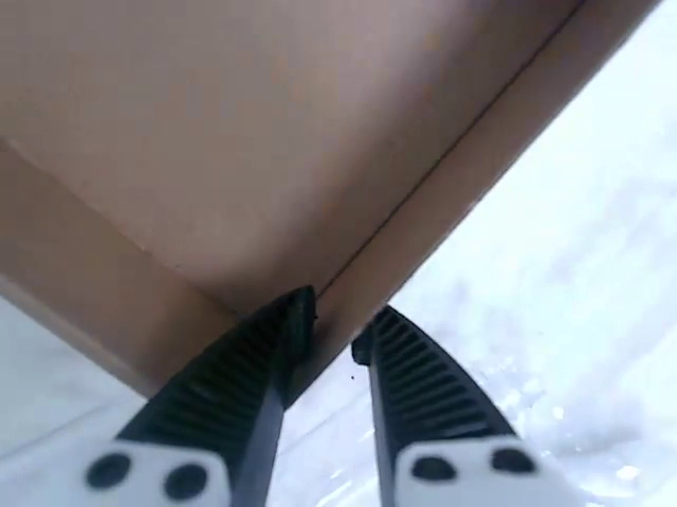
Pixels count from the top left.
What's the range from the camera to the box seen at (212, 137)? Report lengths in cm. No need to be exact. Looking through the camera, the box seen at (212, 137) is about 16 cm away.
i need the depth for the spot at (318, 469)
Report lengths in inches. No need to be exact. From the viewpoint of this photo, the spot at (318, 469) is 8 in away.
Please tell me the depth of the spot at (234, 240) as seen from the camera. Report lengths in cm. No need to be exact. The depth of the spot at (234, 240) is 17 cm.
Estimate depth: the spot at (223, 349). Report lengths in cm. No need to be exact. The camera is separated from the spot at (223, 349) by 11 cm.
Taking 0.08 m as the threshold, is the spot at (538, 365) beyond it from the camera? yes
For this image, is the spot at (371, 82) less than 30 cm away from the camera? yes
